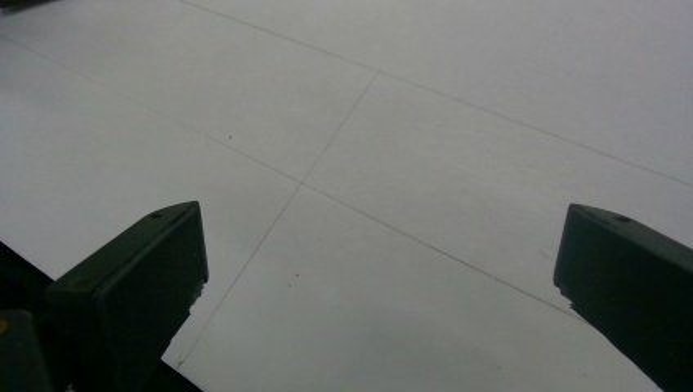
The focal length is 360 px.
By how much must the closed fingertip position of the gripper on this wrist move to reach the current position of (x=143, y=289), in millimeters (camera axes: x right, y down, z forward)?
(-46, 11, -47)

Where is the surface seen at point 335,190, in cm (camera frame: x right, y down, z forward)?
(-0.5, -0.3, 19.7)

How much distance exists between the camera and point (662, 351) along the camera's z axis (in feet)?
0.21

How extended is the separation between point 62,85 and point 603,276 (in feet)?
1.04

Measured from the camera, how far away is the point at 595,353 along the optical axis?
0.514ft

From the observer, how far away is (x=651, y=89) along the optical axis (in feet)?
0.70

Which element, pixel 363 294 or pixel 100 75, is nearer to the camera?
pixel 363 294

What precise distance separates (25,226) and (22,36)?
169mm

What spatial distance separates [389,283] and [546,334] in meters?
0.07

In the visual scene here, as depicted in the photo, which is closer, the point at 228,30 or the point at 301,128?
the point at 301,128

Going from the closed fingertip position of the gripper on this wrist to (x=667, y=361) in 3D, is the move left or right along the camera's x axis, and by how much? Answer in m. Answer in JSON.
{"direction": "right", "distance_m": 0.049}

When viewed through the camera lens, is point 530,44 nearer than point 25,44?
Yes

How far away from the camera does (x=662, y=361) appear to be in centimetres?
6.5

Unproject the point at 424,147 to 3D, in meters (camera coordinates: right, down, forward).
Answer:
(0.045, -0.028, 0.205)

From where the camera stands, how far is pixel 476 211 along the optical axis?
188 mm

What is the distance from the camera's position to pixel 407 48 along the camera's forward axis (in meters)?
0.24

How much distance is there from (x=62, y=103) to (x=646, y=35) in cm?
38.9

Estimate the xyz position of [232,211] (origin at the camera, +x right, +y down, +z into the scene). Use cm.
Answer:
(-6.2, 0.9, 19.6)

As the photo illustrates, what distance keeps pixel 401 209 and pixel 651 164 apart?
0.14m

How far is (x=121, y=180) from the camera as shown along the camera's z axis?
0.21 meters

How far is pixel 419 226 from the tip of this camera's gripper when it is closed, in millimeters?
80

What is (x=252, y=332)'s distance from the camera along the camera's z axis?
168mm

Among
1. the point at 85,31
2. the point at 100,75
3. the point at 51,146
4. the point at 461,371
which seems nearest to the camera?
the point at 461,371

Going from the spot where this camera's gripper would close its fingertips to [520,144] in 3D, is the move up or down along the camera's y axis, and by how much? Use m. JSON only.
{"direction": "up", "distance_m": 0.036}

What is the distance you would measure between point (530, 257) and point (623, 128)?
0.10 metres

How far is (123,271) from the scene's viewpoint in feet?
0.20

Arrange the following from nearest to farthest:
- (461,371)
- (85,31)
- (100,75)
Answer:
(461,371)
(100,75)
(85,31)
